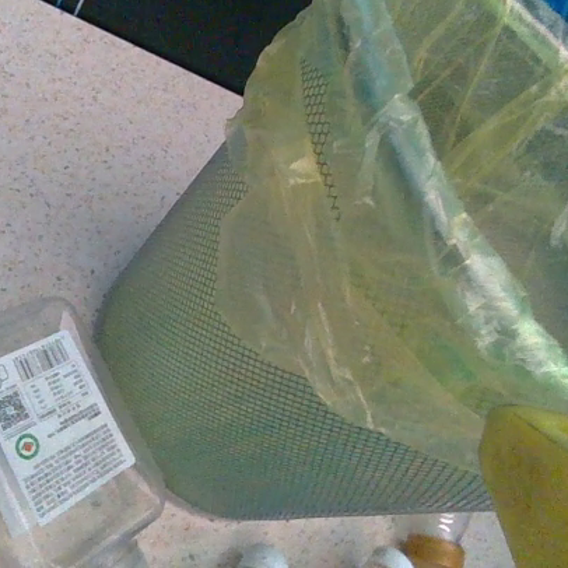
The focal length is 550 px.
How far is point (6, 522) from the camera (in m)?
0.259
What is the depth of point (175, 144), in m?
0.515
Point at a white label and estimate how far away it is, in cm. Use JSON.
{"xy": [62, 442], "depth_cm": 28.6}
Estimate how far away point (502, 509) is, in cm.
8.7
